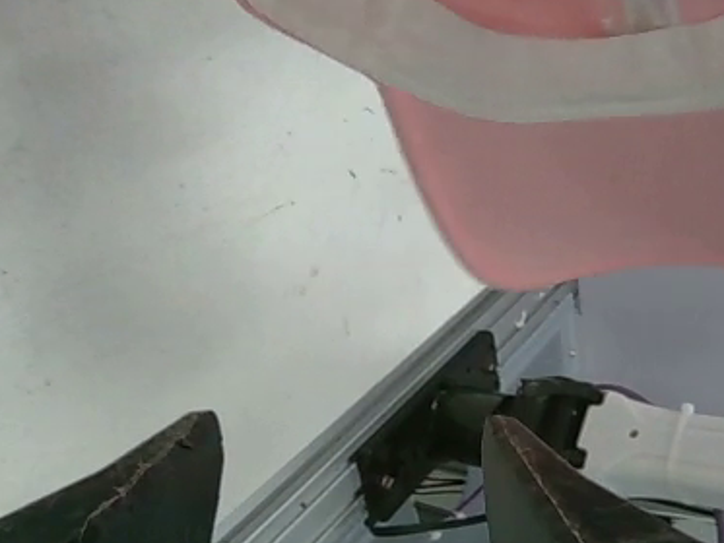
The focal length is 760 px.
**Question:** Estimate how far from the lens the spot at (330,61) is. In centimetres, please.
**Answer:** approx. 49.5 centimetres

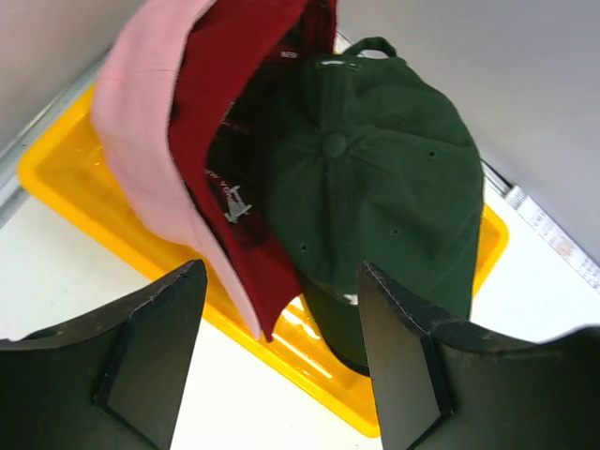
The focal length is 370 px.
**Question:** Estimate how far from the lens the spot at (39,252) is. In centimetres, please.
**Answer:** approx. 31.2 centimetres

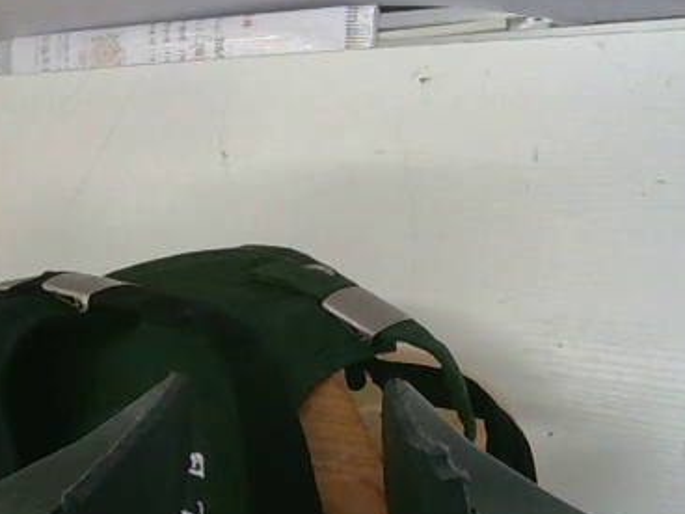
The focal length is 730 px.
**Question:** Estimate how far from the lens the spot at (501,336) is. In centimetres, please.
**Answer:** approx. 38.5 centimetres

